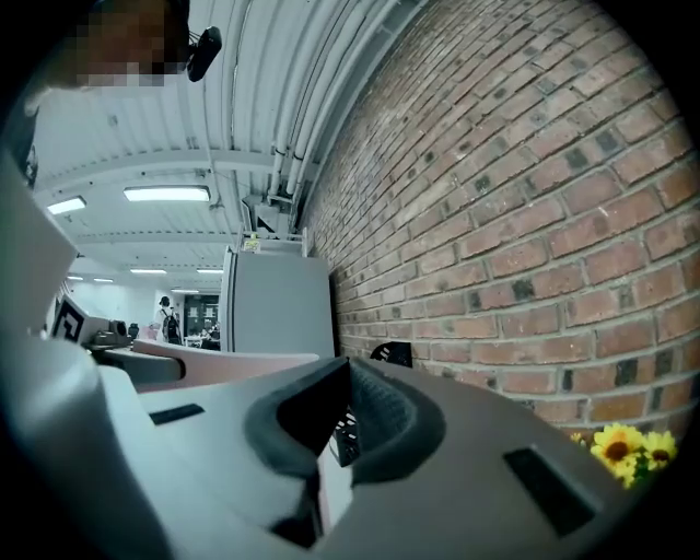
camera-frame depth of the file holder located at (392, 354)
It's roughly 45.3 centimetres from the lens.
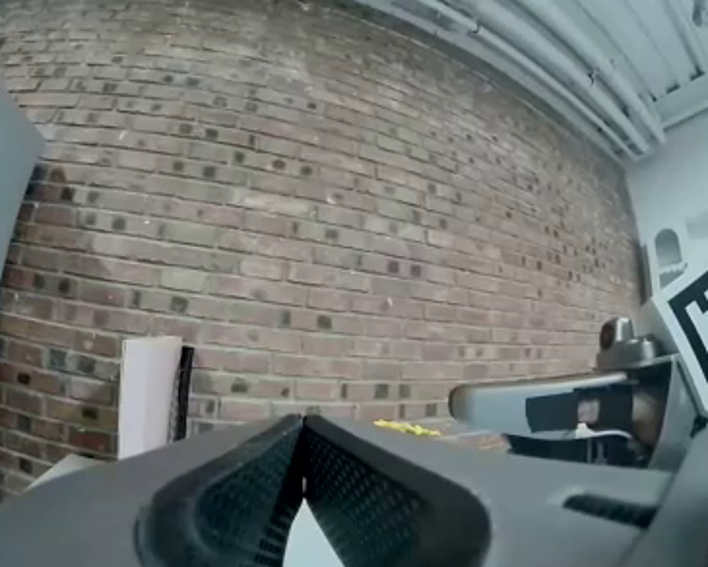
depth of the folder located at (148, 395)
It's roughly 35.5 centimetres from the lens.
